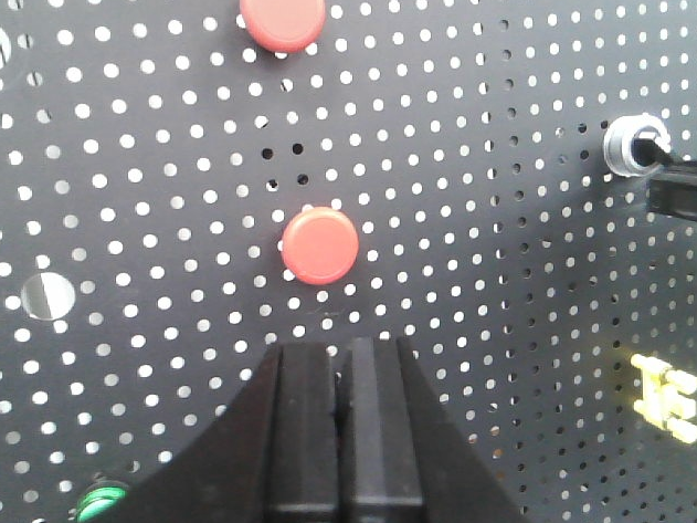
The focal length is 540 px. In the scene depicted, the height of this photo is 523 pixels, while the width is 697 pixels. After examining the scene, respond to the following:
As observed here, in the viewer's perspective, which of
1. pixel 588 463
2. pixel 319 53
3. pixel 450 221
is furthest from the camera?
pixel 588 463

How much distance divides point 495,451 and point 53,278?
0.901ft

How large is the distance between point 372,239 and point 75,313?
0.499 ft

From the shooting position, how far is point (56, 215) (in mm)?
250

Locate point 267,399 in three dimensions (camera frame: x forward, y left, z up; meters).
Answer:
(0.091, 0.013, -0.023)

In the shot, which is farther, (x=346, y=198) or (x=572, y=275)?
(x=572, y=275)

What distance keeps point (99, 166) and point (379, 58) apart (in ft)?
0.488

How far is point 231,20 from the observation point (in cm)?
25.6

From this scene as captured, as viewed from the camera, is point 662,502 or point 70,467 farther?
point 662,502

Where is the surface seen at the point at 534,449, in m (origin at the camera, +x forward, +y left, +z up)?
(0.362, -0.120, -0.121)

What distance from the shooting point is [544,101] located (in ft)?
1.035

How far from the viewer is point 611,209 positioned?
34.4 centimetres

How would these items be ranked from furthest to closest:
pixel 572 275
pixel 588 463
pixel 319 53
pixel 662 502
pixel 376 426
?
pixel 662 502 > pixel 588 463 > pixel 572 275 > pixel 319 53 > pixel 376 426

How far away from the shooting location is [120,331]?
267mm

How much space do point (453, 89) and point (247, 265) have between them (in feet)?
0.481

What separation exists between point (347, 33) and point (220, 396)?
0.651 feet

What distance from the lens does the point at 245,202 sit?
273 mm

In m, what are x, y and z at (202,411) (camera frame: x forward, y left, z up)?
(0.285, 0.076, -0.078)

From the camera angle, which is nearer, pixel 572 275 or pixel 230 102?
pixel 230 102

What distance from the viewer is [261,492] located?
69 millimetres

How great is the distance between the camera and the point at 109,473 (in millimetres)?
277

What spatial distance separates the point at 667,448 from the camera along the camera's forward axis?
0.403 meters

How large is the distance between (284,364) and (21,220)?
20.0 cm
